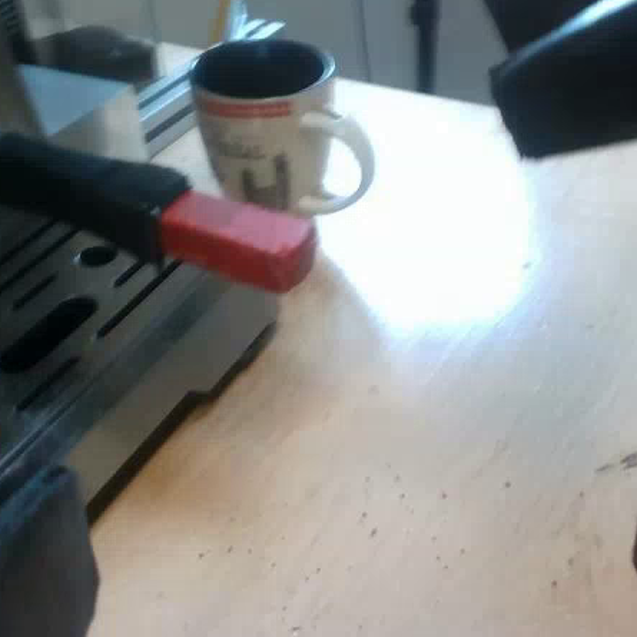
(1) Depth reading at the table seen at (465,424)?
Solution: about 403 millimeters
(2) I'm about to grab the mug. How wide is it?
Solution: about 76 millimeters
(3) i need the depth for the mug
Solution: about 461 millimeters
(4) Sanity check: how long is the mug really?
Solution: about 112 millimeters
